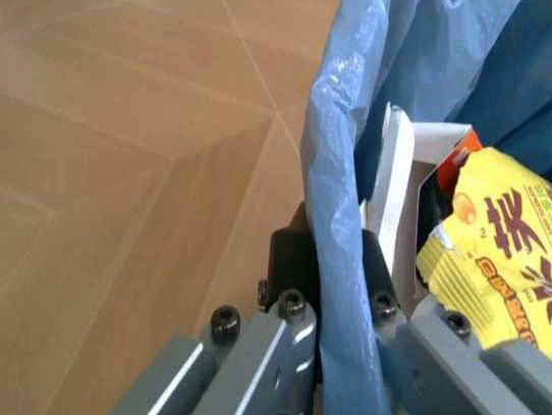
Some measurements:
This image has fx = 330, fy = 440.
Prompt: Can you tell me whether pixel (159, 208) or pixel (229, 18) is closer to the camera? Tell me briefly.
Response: Pixel (159, 208) is nearer the lens.

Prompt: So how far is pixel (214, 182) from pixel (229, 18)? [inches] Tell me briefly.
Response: Around 13.3 inches, point to point.

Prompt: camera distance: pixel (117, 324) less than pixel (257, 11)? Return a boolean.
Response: True

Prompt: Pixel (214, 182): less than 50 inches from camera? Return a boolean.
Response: True

